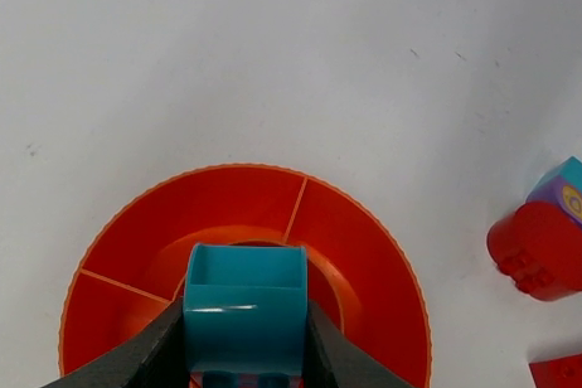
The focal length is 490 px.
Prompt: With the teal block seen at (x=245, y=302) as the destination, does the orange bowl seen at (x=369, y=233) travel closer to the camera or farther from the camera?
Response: Closer.

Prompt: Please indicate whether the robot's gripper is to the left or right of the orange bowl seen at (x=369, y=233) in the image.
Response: Left.

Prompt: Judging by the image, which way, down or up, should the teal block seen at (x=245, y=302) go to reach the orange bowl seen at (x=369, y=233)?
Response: Up.

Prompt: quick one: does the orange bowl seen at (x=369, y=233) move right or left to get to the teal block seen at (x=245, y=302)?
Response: Left.

